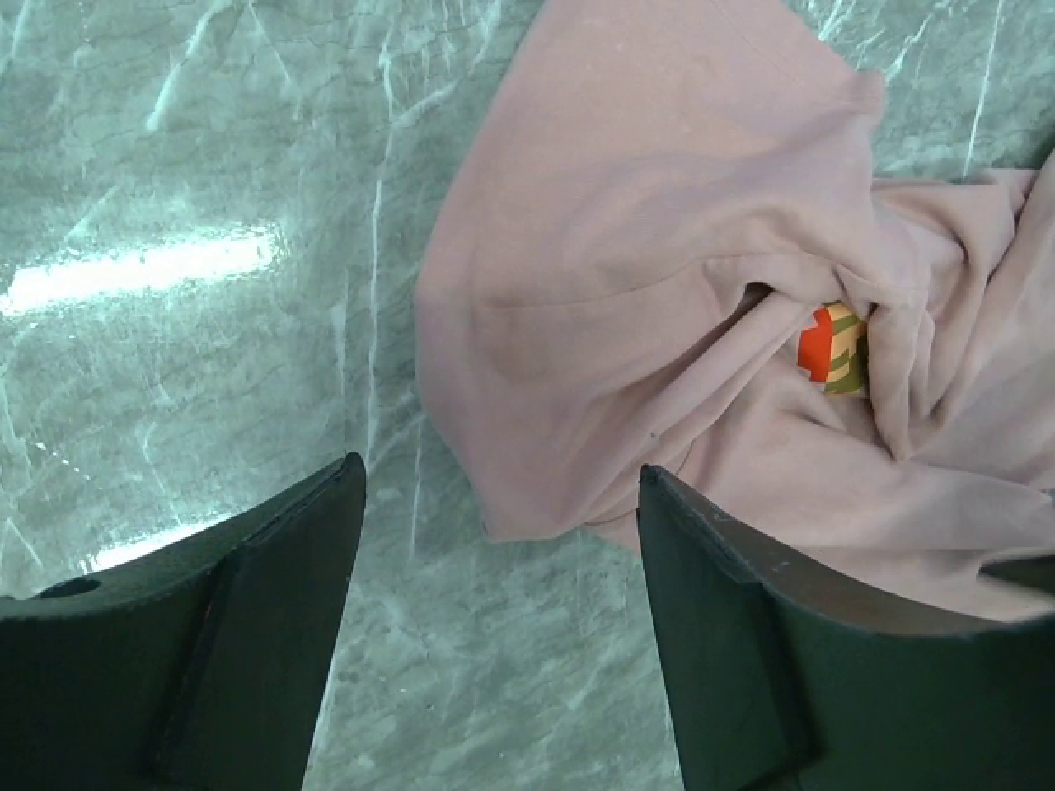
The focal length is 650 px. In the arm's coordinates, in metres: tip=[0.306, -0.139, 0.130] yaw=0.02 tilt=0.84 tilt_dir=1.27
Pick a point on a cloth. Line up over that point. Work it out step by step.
Cloth: at (665, 196)
Going straight down, the gripper lands at: (415, 417)
Gap right in the picture ≈ 0.094 m
Gap up in the picture ≈ 0.089 m
Picture right, in the arm's axes = (cos(yaw), sin(yaw)) = (cos(0.02), sin(0.02)) = (1.000, 0.020)
Picture up, in the arm's axes = (-sin(yaw), cos(yaw)) = (-0.020, 1.000)
Move = gap right × picture right + gap up × picture up = 0.094 × (1.000, 0.020) + 0.089 × (-0.020, 1.000) = (0.092, 0.091) m
Target = tip + move = (0.306, -0.139) + (0.092, 0.091) = (0.398, -0.048) m
Length of the move = √(0.092² + 0.091²) = 0.129 m
Lined up to begin with (within 0.02 m)? 0.129 ≥ 0.02, so no
